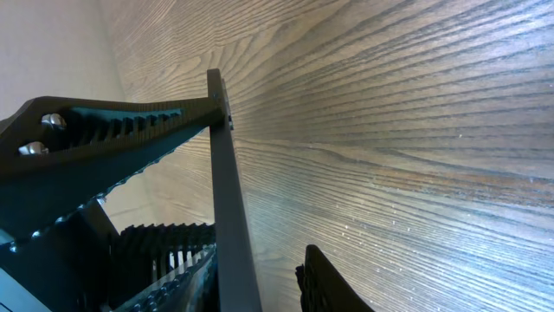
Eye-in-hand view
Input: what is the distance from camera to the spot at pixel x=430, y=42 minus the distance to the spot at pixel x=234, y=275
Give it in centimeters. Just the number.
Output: 11.0
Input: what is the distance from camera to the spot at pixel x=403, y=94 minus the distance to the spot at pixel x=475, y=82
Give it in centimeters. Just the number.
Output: 3.4
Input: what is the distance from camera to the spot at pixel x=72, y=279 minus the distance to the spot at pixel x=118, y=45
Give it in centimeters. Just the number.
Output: -58.2
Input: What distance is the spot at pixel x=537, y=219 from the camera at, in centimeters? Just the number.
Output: 16.6
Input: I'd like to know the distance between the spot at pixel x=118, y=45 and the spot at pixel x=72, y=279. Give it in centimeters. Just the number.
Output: 73.2
